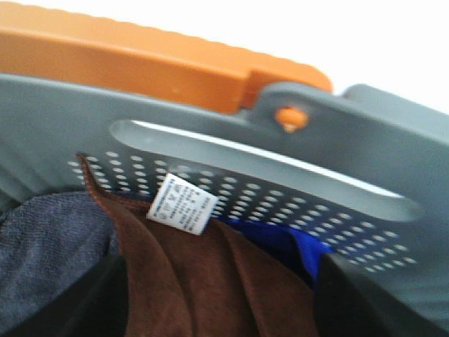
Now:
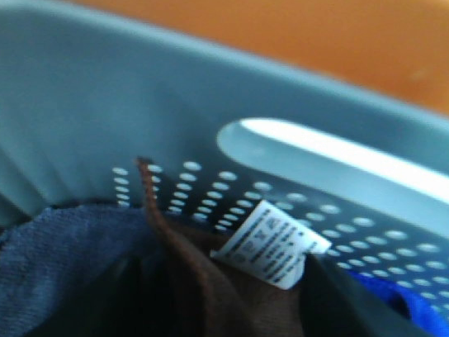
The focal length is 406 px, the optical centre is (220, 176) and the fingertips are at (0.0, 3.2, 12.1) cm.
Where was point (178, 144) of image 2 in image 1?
[94, 141]
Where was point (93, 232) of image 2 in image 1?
[65, 209]
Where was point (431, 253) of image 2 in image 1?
[282, 197]
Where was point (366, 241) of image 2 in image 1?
[245, 195]
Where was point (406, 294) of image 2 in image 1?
[295, 233]
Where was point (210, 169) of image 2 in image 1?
[124, 155]
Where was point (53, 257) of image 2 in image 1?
[38, 228]
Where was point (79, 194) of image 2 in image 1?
[54, 184]
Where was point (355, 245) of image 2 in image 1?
[244, 199]
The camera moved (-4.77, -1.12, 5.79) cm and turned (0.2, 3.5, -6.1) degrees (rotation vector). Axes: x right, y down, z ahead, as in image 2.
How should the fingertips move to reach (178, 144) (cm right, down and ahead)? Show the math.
Same point in image 1: (94, 141)
Lens distortion: small
Without the rotation = (94, 141) rotated by (-0.2, -3.5, 6.1) degrees = (71, 127)
Disparity in x = 71 - 178 = -107 px
Pixels from centre = 71 - 220 = -149 px
Depth = (focal length · move right - pixels from centre · move ahead) / disparity = (406 · (-4.77) - (-149) · 5.79) / (-107) = (-1936.62 - (-862.71)) / (-107) = -1073.91 / (-107) = 10.0 cm
Right of the camera = (x - centre x) · depth / focal length = (178 - 220) · 10.0 / 406 = -1.0 cm
Down from the camera = (y - centre y) · depth / focal length = (144 - 176) · 10.0 / 406 = -0.8 cm
From the fingertips = (right, down, depth) - fingertips = (-1.0, -0.8, 10.0) - (0.0, 3.2, 12.1) = (-1.0, -4.0, -2.1) cm
Is that point where the fingertips would close? no
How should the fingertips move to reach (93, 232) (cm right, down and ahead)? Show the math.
Same point in image 1: (65, 209)
Lens distortion: small
Without the rotation = (65, 209) rotated by (-0.2, -3.5, 6.1) degrees = (33, 193)
Disparity in x = 33 - 93 = -60 px
Pixels from centre = 33 - 220 = -187 px
Depth = (focal length · move right - pixels from centre · move ahead) / disparity = (406 · (-4.77) - (-187) · 5.79) / (-60) = (-1936.62 - (-1082.73)) / (-60) = -853.89 / (-60) = 14.2 cm
Right of the camera = (x - centre x) · depth / focal length = (93 - 220) · 14.2 / 406 = -4.4 cm
Down from the camera = (y - centre y) · depth / focal length = (232 - 176) · 14.2 / 406 = 2.0 cm
From the fingertips = (right, down, depth) - fingertips = (-4.4, 2.0, 14.2) - (0.0, 3.2, 12.1) = (-4.4, -1.2, 2.1) cm
Is that point where the fingertips would close? no
